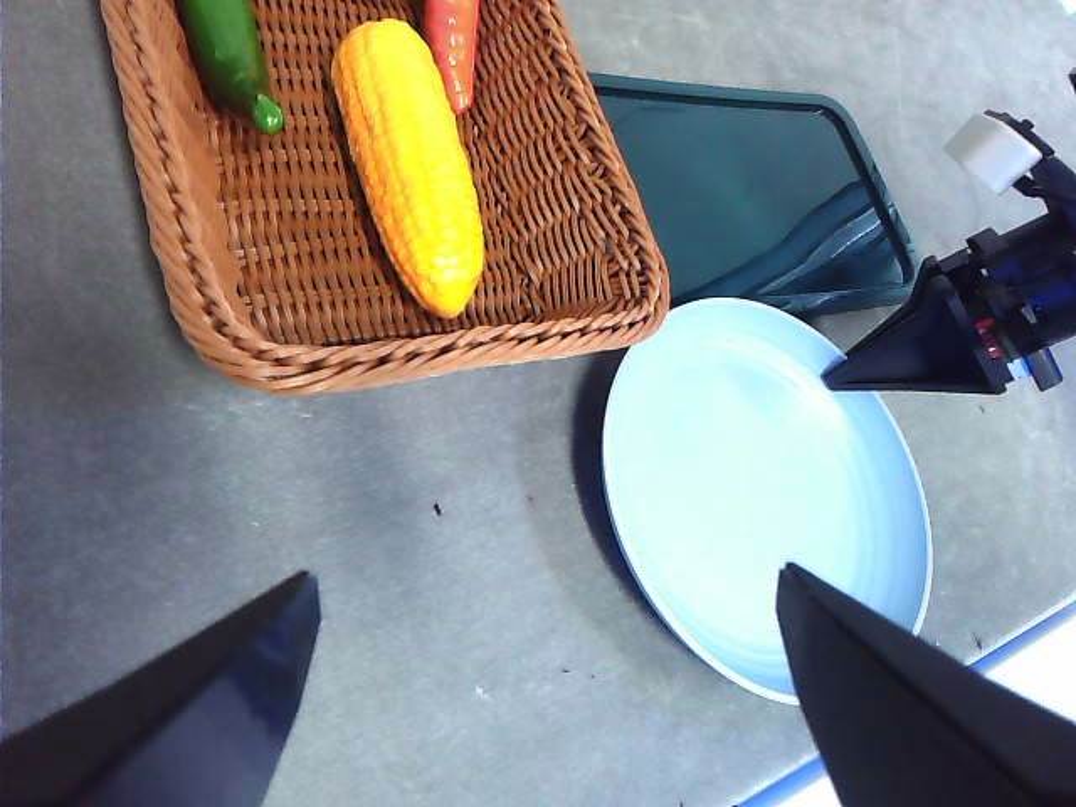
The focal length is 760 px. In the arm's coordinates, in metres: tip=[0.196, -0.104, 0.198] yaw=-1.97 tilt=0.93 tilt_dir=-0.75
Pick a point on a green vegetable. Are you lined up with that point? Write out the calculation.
Green vegetable: at (229, 58)
Going straight down, the gripper lands at: (335, 718)
Gap right in the image ≈ -0.085 m
Gap up in the image ≈ 0.239 m
Image right, in the arm's axes = (cos(yaw), sin(yaw)) = (cos(-1.97), sin(-1.97)) = (-0.389, -0.921)
Image up, in the arm's axes = (-sin(yaw), cos(yaw)) = (0.921, -0.389)
Move = gap right * image right + gap up * image up = -0.085 * (-0.389, -0.921) + 0.239 * (0.921, -0.389) = (0.253, -0.015) m
Goal = tip + move = (0.196, -0.104) + (0.253, -0.015) = (0.449, -0.119) m
Length of the move = sqrt(0.253^2 + (-0.015)^2) = 0.253 m
Lined up (within 0.02 m)? 0.253 >= 0.02, so no
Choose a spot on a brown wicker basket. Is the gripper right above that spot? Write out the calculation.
Brown wicker basket: at (572, 202)
Going straight down, the gripper lands at: (335, 718)
Gap right in the image ≈ 0.068 m
Gap up in the image ≈ 0.219 m
Image right, in the arm's axes = (cos(yaw), sin(yaw)) = (cos(-1.97), sin(-1.97)) = (-0.389, -0.921)
Image up, in the arm's axes = (-sin(yaw), cos(yaw)) = (0.921, -0.389)
Move = gap right * image right + gap up * image up = 0.068 * (-0.389, -0.921) + 0.219 * (0.921, -0.389) = (0.175, -0.148) m
Goal = tip + move = (0.196, -0.104) + (0.175, -0.148) = (0.371, -0.252) m
Length of the move = sqrt(0.175^2 + (-0.148)^2) = 0.229 m
Lined up (within 0.02 m)? 0.229 >= 0.02, so no
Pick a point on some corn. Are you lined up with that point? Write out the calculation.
Corn: at (407, 160)
Going straight down, the gripper lands at: (335, 718)
Gap right in the image ≈ -0.011 m (as if seen from straight overhead; perspective puts the point's pixel right of the landing spot)
Gap up in the image ≈ 0.199 m
Image right, in the arm's axes = (cos(yaw), sin(yaw)) = (cos(-1.97), sin(-1.97)) = (-0.389, -0.921)
Image up, in the arm's axes = (-sin(yaw), cos(yaw)) = (0.921, -0.389)
Move = gap right * image right + gap up * image up = -0.011 * (-0.389, -0.921) + 0.199 * (0.921, -0.389) = (0.188, -0.067) m
Goal = tip + move = (0.196, -0.104) + (0.188, -0.067) = (0.384, -0.171) m
Length of the move = sqrt(0.188^2 + (-0.067)^2) = 0.200 m
Lined up (within 0.02 m)? 0.200 >= 0.02, so no
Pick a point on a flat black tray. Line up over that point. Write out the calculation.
Flat black tray: at (740, 187)
Going straight down, the gripper lands at: (335, 718)
Gap right in the image ≈ 0.209 m
Gap up in the image ≈ 0.321 m
Image right, in the arm's axes = (cos(yaw), sin(yaw)) = (cos(-1.97), sin(-1.97)) = (-0.389, -0.921)
Image up, in the arm's axes = (-sin(yaw), cos(yaw)) = (0.921, -0.389)
Move = gap right * image right + gap up * image up = 0.209 * (-0.389, -0.921) + 0.321 * (0.921, -0.389) = (0.214, -0.317) m
Goal = tip + move = (0.196, -0.104) + (0.214, -0.317) = (0.410, -0.421) m
Length of the move = sqrt(0.214^2 + (-0.317)^2) = 0.382 m
Lined up before moving (within 0.02 m)? 0.382 >= 0.02, so no
